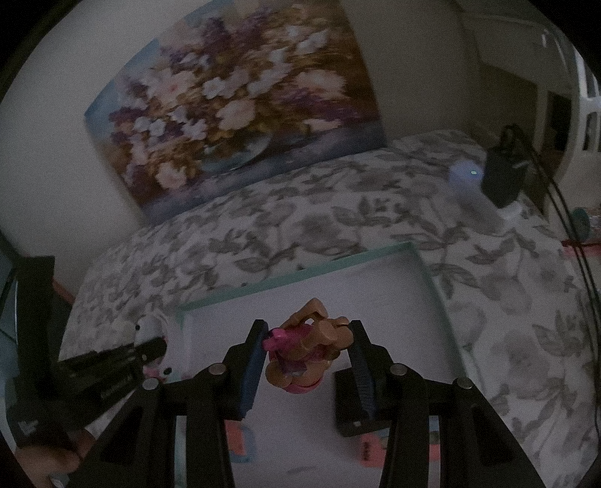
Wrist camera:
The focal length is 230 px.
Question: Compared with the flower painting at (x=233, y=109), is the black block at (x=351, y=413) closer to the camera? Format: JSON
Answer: {"value": true}

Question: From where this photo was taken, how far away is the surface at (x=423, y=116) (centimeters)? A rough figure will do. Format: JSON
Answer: {"value_cm": 37}

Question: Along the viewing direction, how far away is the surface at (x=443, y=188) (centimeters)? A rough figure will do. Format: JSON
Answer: {"value_cm": 27}

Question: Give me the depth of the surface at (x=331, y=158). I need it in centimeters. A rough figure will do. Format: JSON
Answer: {"value_cm": 39}

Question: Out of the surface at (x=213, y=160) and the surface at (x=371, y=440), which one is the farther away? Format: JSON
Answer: {"value": "surface at (x=213, y=160)"}

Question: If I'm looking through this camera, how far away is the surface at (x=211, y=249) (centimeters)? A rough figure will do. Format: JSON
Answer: {"value_cm": 36}

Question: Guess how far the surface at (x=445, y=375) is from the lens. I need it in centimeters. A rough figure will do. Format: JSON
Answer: {"value_cm": 15}

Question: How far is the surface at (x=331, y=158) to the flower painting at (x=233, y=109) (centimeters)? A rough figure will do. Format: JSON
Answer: {"value_cm": 20}

